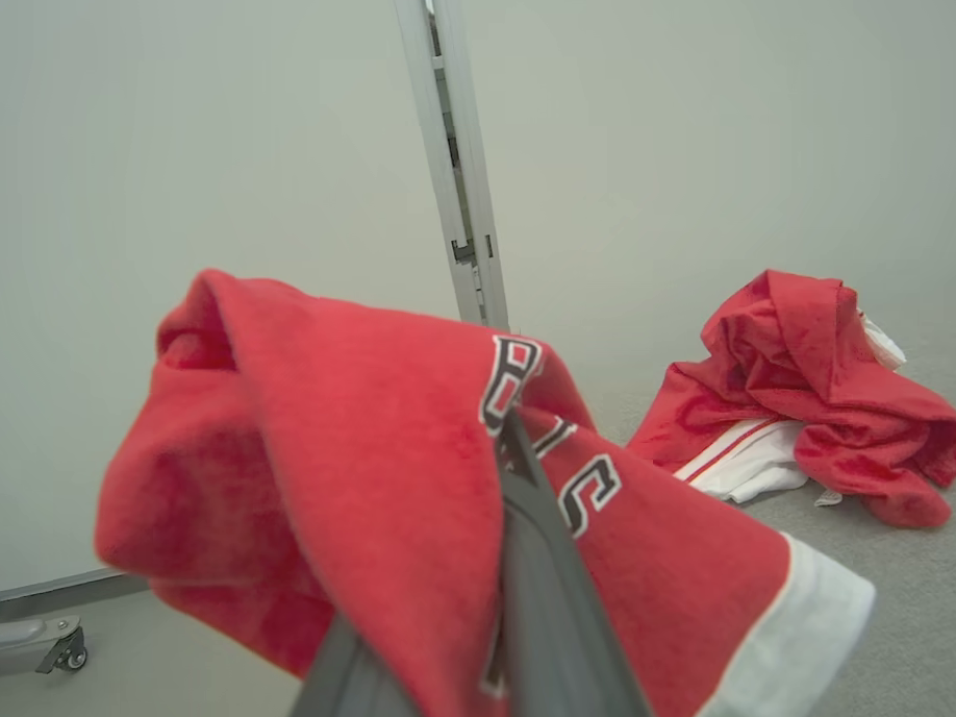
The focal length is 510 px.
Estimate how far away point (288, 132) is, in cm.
70.1
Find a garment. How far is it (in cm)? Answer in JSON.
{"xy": [793, 369], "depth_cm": 33.4}
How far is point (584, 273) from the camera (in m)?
0.81
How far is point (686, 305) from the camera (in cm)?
84.8
